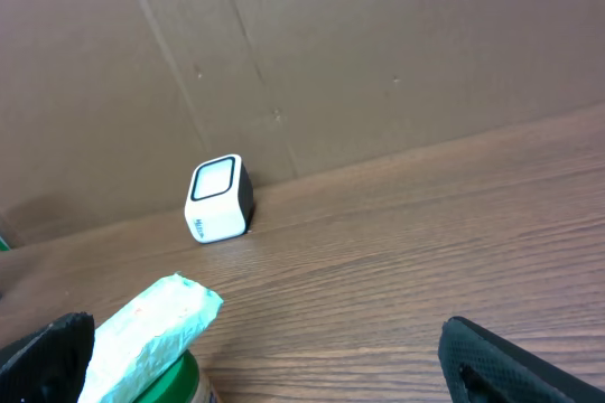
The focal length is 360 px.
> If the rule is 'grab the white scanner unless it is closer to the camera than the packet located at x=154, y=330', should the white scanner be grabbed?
yes
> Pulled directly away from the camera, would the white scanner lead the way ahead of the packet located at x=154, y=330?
yes
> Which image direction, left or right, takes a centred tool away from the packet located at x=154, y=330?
right
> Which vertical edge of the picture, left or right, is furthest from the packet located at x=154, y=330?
right
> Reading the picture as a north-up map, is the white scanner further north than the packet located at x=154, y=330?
yes
